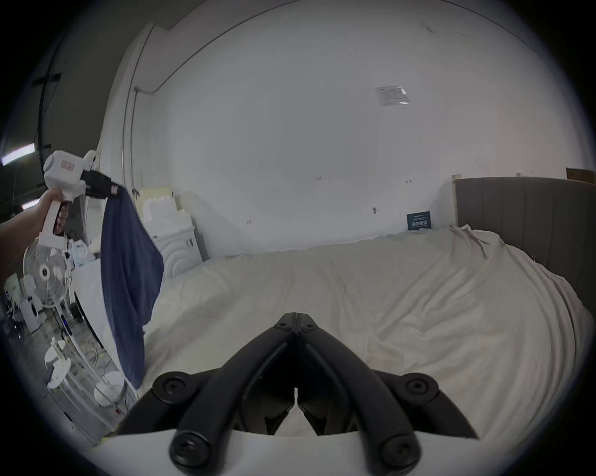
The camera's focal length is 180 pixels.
* **pixel (401, 312) z-depth:** 14.8 in
* **measured depth of pixel (277, 216):** 52.7 in
* **farther of pixel (355, 174) and pixel (256, 313):** pixel (355, 174)
* **relative depth pixel (358, 350) wrt pixel (426, 369):** 4.0 in
* **pixel (344, 247) depth from viewpoint:** 39.9 in
* **pixel (401, 312)–pixel (355, 174) distance:** 37.3 in
* **estimated 3D distance, pixel (256, 313) to pixel (426, 369):** 19.7 in
